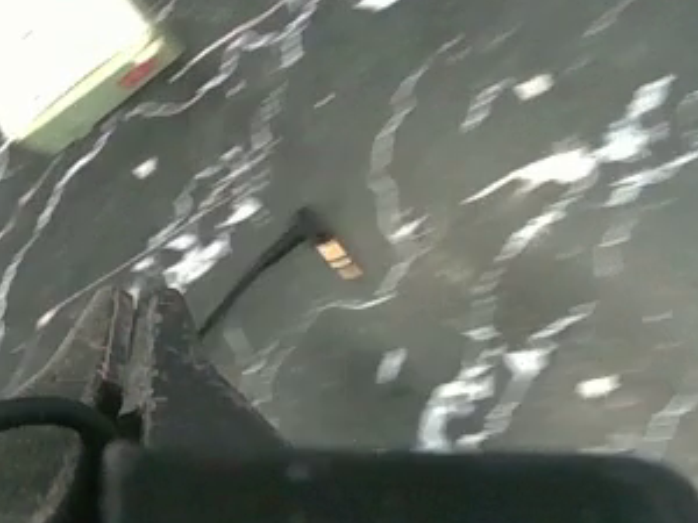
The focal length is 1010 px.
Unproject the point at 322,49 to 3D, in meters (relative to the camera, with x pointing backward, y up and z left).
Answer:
(-0.327, 0.069, 0.009)

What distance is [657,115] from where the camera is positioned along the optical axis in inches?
12.28

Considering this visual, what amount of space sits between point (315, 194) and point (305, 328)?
4.3cm

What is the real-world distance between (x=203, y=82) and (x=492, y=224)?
104 mm

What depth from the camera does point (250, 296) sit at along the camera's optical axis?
326 millimetres

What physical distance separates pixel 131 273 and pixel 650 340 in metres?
0.16

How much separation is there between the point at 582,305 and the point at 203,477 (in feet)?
0.93

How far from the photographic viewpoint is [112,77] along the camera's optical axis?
0.31m

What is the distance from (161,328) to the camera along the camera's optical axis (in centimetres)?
12.2

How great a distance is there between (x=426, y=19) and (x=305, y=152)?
57 millimetres

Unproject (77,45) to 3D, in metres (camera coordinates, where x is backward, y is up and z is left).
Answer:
(-0.303, 0.067, 0.084)

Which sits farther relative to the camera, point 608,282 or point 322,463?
point 608,282

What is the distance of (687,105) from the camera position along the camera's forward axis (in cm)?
31.1

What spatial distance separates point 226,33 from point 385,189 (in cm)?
7.5

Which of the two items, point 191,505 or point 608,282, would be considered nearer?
point 191,505

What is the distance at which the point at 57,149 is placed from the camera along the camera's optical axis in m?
0.33

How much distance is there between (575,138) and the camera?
1.033 ft

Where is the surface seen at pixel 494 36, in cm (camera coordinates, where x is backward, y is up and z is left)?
(-32.0, 7.0, -4.4)

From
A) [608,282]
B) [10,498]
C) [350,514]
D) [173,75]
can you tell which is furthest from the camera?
[173,75]

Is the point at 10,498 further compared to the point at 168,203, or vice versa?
the point at 168,203

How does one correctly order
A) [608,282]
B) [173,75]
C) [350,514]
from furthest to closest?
[173,75]
[608,282]
[350,514]

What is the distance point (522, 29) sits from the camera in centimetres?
31.9

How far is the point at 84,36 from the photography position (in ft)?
0.99
